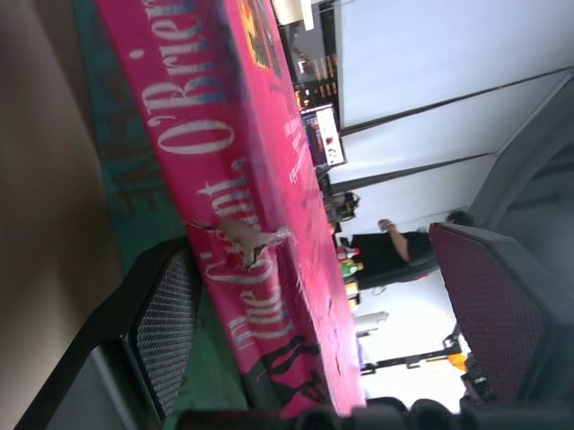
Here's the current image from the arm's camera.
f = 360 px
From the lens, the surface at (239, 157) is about 7 centimetres away.
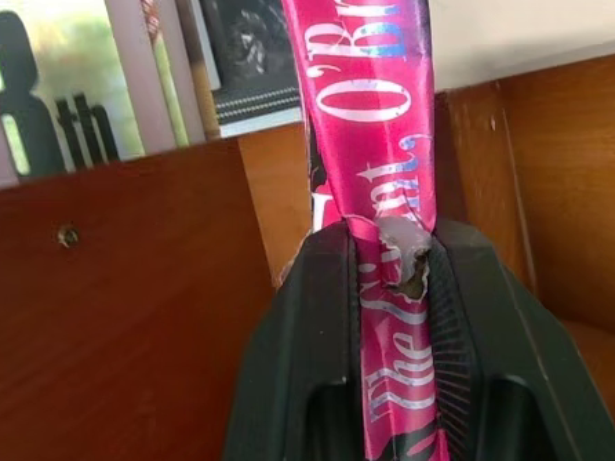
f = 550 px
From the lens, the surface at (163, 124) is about 40 centimetres away.
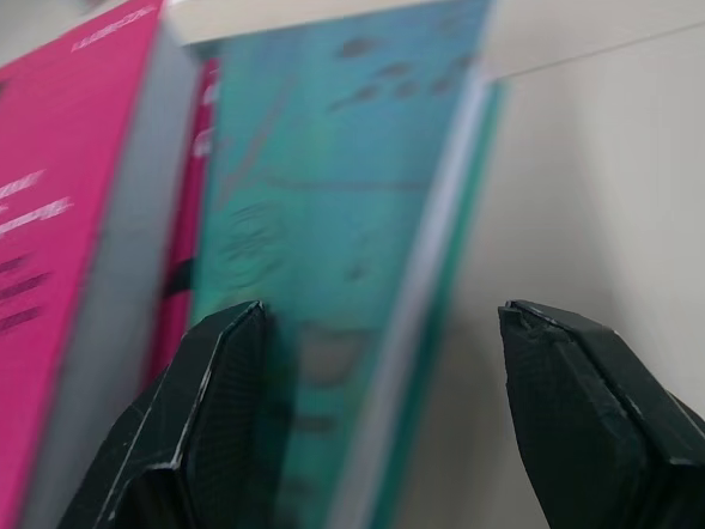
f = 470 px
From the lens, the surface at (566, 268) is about 10 centimetres away.
